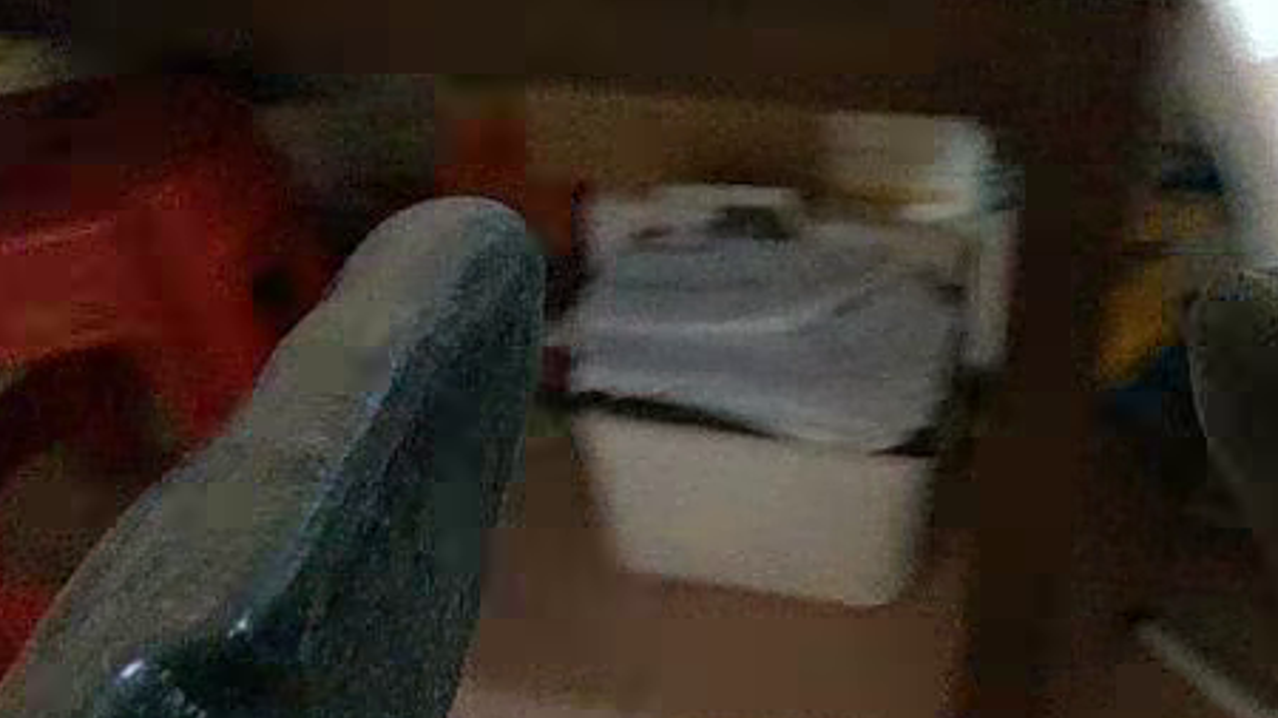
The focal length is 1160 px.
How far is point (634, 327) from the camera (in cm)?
102.9
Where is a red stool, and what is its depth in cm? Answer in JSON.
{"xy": [89, 231], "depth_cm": 85.4}
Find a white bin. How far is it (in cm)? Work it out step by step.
Position in the image: (802, 520)
Endpoints: (594, 489), (923, 535)
Span in pixels = √((923 − 594)² + (535 − 489)²) = 332 px
Real span ≈ 31.1 cm
Distance from the camera = focal length × real span / span in pixels = 1160 × 31.1 / 332 = 108.7 cm
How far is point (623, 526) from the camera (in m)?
1.115
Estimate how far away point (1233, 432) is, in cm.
9.9
